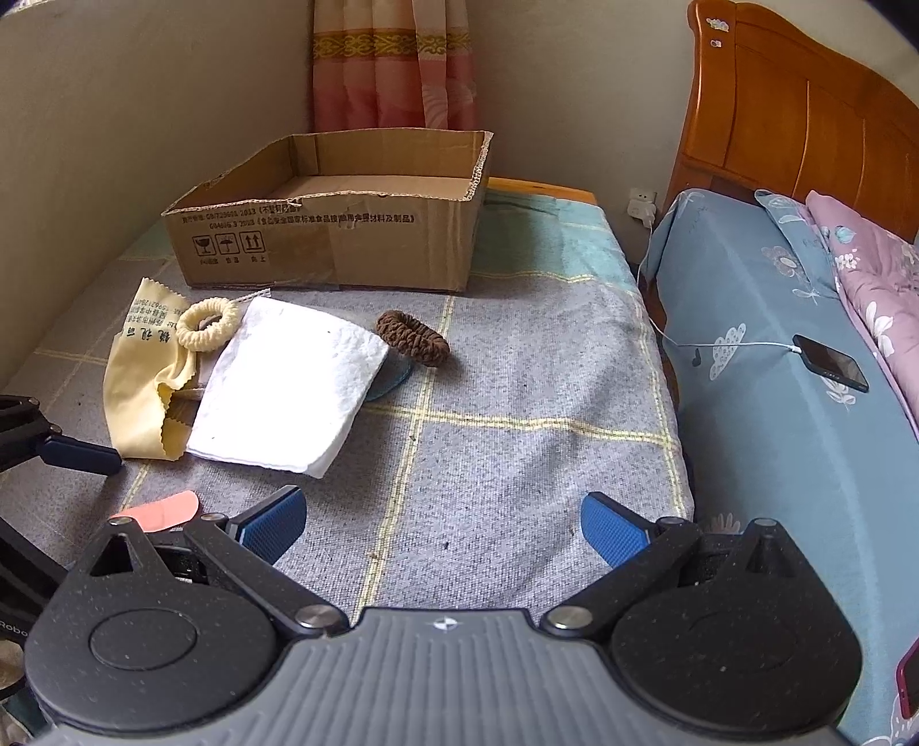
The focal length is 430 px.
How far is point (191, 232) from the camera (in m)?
0.281
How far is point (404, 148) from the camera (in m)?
0.442
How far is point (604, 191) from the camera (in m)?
1.159
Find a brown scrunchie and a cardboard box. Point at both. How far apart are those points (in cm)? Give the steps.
Brown scrunchie: at (400, 330), depth ~ 23.9 cm
Cardboard box: at (378, 208), depth ~ 26.0 cm
Offset across the image ~ 8.8 cm
Depth offset = 26.0 - 23.9 = 2.1 cm
Distance = sqrt(offset across the image**2 + depth offset**2) = sqrt(8.8**2 + 2.1**2) = 9.0 cm
